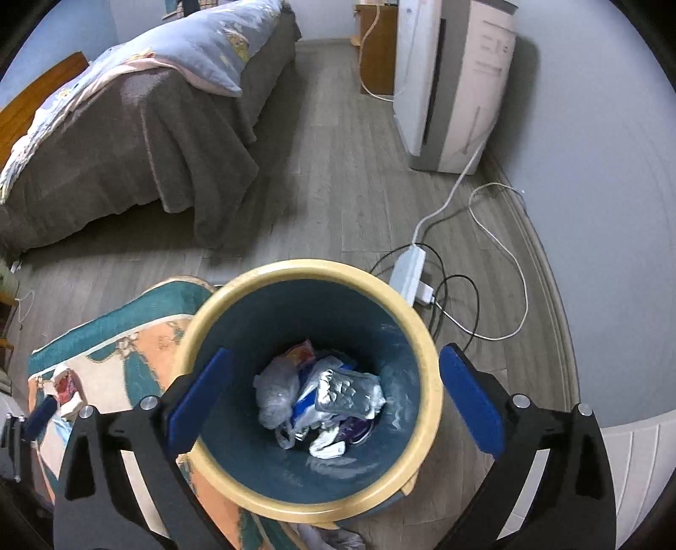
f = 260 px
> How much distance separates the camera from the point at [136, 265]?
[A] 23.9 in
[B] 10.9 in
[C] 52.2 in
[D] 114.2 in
A
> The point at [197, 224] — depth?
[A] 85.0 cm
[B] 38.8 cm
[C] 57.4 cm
C
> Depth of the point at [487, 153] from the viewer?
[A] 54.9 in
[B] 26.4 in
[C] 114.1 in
B
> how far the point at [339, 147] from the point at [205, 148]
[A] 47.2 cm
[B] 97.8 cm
A
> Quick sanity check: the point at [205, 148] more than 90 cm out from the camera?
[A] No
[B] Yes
A
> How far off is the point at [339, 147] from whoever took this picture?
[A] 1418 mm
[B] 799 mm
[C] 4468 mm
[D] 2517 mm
B
